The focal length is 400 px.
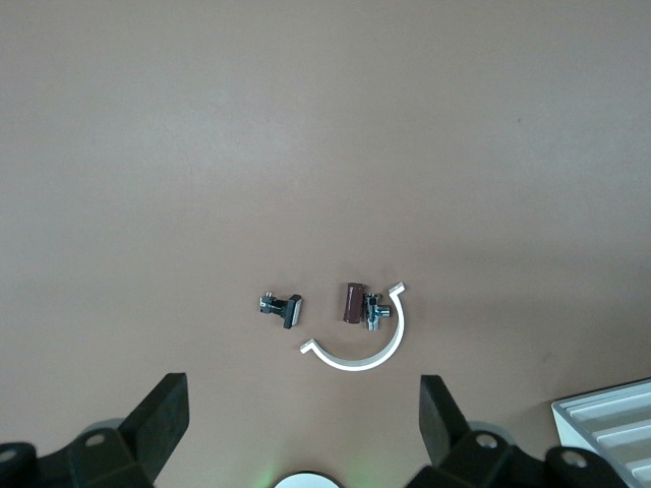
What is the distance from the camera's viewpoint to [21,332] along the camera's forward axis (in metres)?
0.69

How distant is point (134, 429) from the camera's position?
115 millimetres

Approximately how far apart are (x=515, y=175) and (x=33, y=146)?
774 millimetres

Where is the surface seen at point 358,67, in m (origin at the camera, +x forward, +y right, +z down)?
(0.592, 0.045, -0.273)

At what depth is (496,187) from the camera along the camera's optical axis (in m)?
0.61

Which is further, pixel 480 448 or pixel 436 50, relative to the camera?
pixel 436 50

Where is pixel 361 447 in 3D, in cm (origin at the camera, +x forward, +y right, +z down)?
(69.1, 5.8, 35.2)

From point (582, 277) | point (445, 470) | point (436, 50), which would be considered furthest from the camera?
point (582, 277)

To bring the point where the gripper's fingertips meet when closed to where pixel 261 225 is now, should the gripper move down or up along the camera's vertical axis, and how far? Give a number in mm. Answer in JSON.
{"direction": "up", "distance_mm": 100}

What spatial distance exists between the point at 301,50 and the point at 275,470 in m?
0.71

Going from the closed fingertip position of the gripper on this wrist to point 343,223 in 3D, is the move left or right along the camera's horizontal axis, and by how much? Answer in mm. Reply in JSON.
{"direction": "right", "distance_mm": 34}

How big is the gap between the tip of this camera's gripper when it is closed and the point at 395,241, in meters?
0.49

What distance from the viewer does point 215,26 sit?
0.59m

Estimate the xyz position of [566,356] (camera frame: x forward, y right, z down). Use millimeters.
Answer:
(646, 392, 179)

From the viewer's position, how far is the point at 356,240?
63.5 cm

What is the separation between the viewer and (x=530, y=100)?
586 millimetres

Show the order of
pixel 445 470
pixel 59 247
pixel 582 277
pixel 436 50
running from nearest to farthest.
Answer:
pixel 445 470 < pixel 436 50 < pixel 582 277 < pixel 59 247

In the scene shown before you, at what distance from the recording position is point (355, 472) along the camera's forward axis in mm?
700

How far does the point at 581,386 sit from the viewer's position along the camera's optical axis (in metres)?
0.65

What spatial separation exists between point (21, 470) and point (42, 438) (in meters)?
0.83

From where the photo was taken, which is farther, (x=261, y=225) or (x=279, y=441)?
(x=279, y=441)

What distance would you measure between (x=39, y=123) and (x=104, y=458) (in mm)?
723

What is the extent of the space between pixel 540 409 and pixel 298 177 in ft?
1.84

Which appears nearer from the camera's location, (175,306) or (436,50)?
(436,50)

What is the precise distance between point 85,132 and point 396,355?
0.62 metres

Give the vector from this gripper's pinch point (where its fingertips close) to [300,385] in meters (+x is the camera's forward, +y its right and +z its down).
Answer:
(0.515, -0.038, 0.175)

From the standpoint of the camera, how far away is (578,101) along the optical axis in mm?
583
